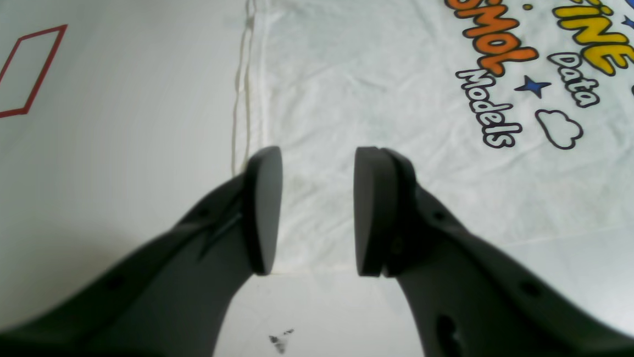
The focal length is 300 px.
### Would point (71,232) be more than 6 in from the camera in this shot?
yes

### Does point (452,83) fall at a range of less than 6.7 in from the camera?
no

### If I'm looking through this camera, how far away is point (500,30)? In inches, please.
approximately 12.9 in

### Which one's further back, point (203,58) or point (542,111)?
point (203,58)

